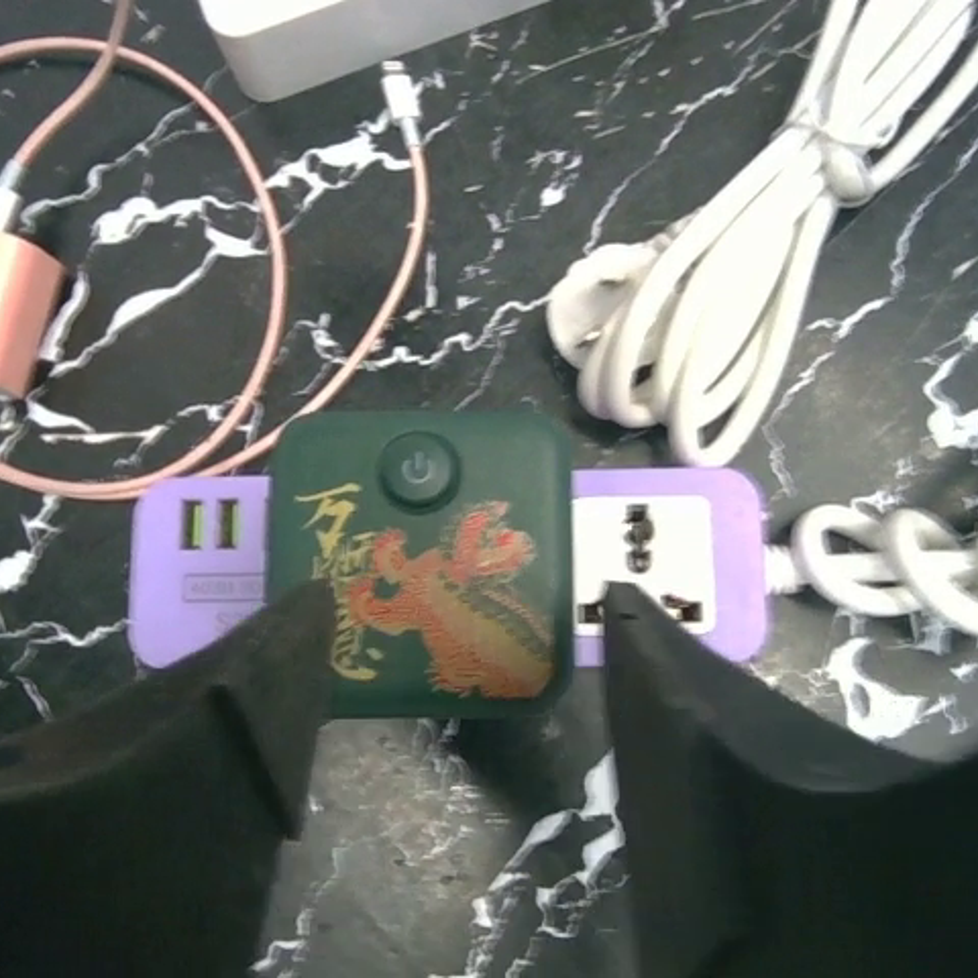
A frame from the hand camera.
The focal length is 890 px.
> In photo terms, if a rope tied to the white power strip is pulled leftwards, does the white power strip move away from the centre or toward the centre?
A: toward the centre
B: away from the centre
B
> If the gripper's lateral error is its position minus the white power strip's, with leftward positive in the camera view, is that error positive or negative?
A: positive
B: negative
B
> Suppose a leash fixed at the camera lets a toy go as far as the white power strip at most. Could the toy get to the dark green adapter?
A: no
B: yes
B
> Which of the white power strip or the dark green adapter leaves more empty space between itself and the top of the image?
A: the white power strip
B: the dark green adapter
B
